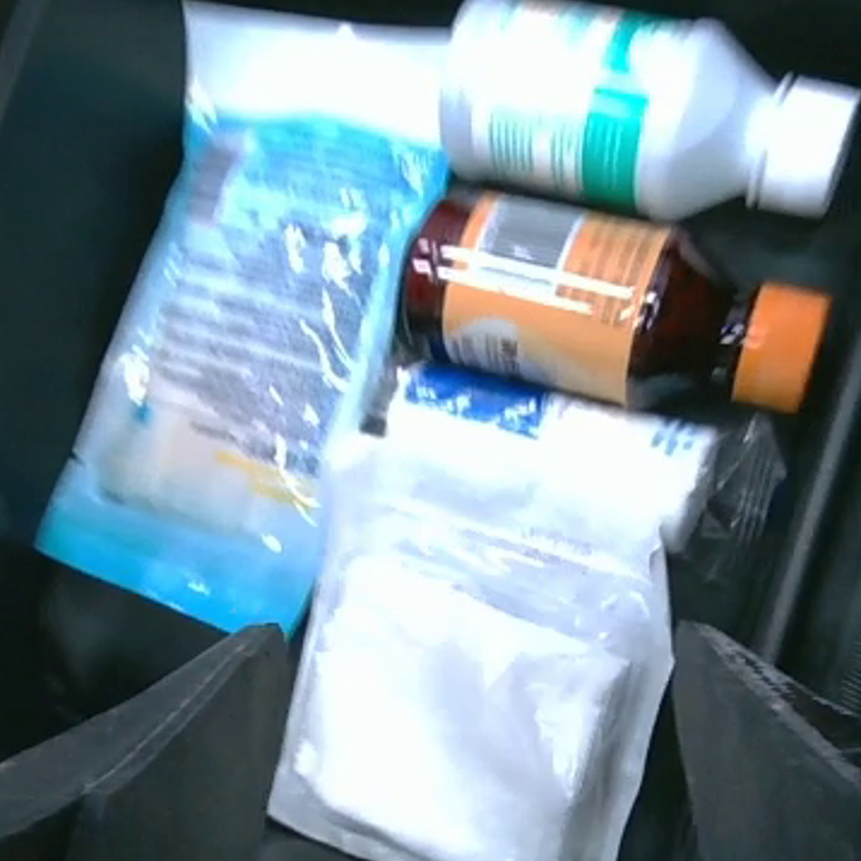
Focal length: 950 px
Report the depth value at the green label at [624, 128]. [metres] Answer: about 0.23 metres
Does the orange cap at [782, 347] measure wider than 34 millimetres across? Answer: no
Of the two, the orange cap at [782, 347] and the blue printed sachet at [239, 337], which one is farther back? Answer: the blue printed sachet
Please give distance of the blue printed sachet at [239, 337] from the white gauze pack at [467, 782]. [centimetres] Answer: about 14 centimetres
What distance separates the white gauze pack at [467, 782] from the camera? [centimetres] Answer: about 23 centimetres
